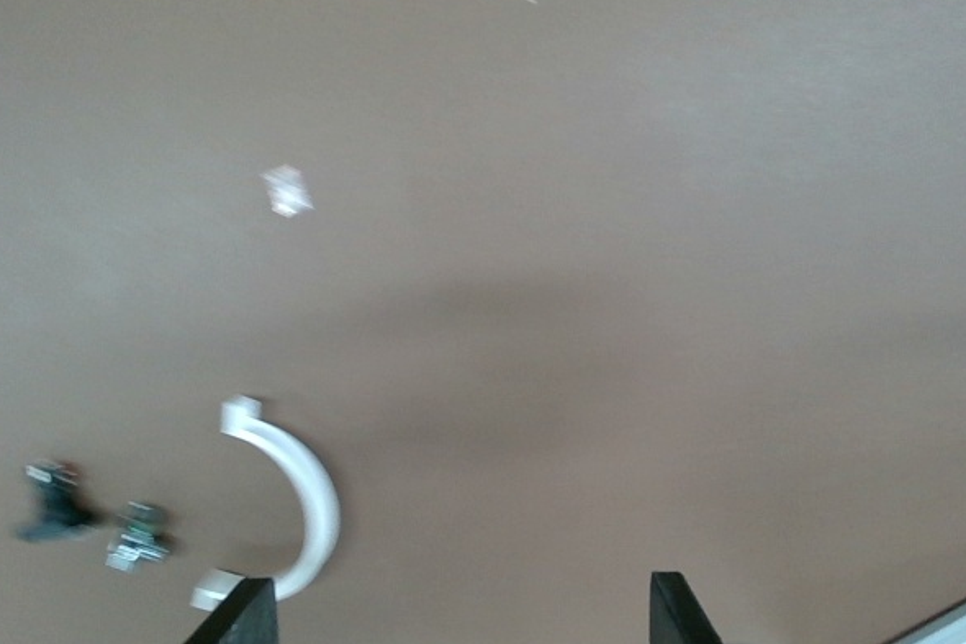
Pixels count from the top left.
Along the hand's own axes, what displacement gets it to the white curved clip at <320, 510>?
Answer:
14.0 centimeters to the left / 9.7 centimeters down / 33.7 centimeters forward
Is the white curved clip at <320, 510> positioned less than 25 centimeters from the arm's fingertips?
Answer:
no
